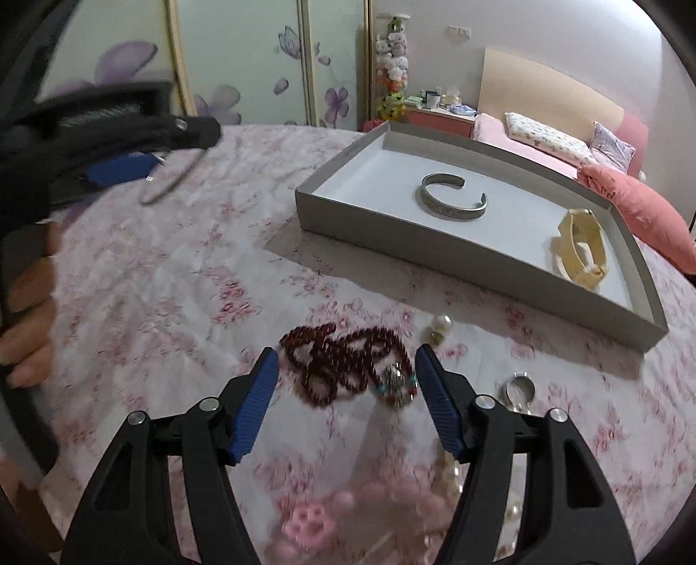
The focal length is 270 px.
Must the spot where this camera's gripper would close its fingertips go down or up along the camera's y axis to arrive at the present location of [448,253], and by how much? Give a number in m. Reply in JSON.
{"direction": "up", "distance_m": 0.054}

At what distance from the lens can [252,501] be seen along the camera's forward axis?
0.283 feet

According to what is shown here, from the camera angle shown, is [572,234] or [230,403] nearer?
[230,403]

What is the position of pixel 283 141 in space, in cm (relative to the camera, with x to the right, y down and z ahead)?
(-9.2, -20.3, 34.0)

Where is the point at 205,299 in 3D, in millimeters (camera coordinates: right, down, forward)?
(-94, 12, 161)

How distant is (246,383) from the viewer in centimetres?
8.7

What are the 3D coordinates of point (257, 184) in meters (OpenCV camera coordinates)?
(-0.093, -0.101, 0.255)

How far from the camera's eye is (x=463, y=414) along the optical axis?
70mm

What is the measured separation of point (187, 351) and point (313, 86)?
1.528 metres

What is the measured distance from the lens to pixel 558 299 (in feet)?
0.435

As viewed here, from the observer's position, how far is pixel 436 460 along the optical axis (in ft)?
0.325

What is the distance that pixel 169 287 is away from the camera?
16.8 centimetres

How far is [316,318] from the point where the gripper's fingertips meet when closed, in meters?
0.033

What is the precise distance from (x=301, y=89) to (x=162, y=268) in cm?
142.4

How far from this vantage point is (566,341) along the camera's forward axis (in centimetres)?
13.1

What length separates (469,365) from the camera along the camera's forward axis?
12.9 cm

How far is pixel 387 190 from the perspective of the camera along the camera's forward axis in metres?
0.237

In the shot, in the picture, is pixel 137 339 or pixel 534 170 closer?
pixel 137 339

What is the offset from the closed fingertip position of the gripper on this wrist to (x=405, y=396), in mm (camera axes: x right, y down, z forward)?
(27, 19, -8)

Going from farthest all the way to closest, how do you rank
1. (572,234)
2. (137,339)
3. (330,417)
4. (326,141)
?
(326,141)
(572,234)
(137,339)
(330,417)

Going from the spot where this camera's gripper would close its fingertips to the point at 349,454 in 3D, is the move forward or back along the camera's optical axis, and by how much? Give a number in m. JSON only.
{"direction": "back", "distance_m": 0.026}

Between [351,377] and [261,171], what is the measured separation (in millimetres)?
249

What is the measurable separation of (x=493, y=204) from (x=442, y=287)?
0.423 ft

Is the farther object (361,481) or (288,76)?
(288,76)

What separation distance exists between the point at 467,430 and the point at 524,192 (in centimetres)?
28.8

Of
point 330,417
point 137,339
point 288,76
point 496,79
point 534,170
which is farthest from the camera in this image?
point 496,79

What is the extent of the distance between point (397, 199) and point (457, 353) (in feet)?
0.478
